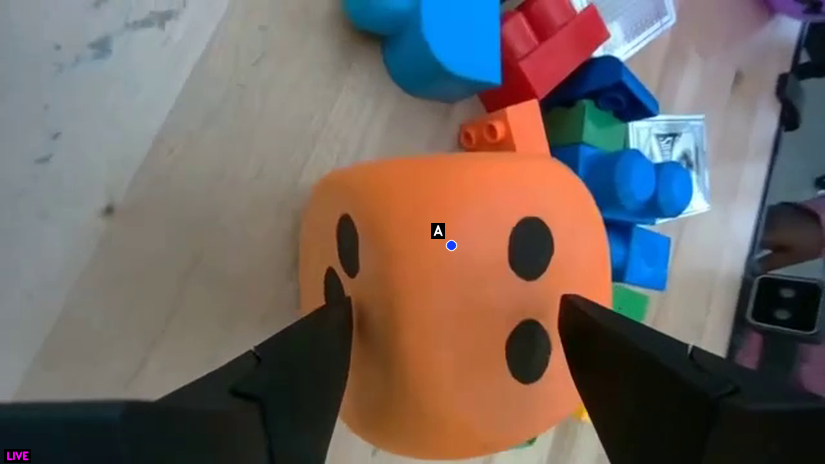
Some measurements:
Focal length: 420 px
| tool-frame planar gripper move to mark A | Left 0.002 meters, then up 0.021 meters |
